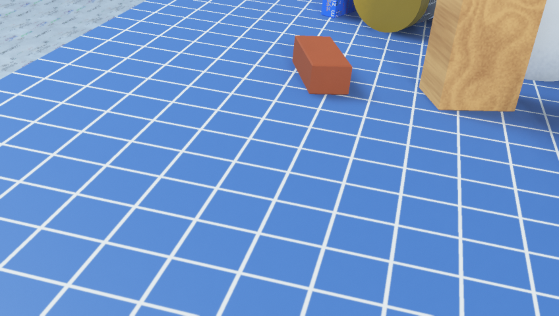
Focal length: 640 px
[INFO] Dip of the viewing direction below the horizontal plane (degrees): 28°
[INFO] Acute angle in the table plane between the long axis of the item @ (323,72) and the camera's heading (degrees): 12°
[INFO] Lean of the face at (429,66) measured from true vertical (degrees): 0°
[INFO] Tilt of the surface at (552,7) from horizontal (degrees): 86°
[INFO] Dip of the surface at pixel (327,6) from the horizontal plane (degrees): 90°
